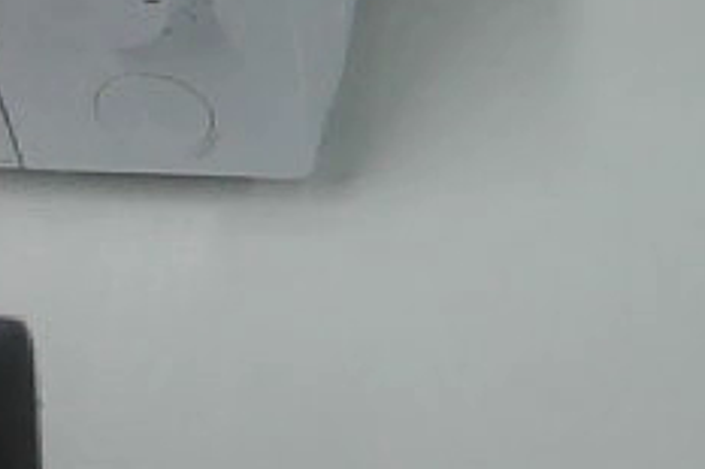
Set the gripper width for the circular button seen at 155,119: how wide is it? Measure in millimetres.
34 millimetres

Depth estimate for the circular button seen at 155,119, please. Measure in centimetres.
45.9 centimetres

